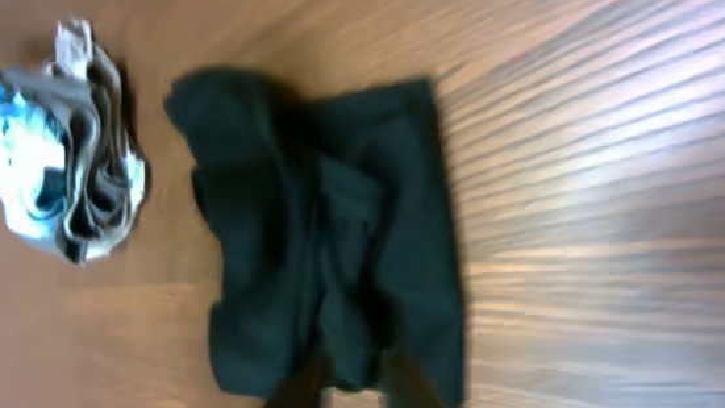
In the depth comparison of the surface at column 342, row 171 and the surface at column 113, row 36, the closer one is the surface at column 342, row 171.
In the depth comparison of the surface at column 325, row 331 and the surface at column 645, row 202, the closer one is the surface at column 645, row 202.
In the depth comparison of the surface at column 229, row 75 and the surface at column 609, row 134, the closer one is the surface at column 609, row 134.
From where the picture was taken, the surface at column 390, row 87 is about 296 mm away.
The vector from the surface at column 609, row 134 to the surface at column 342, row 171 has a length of 150 mm.
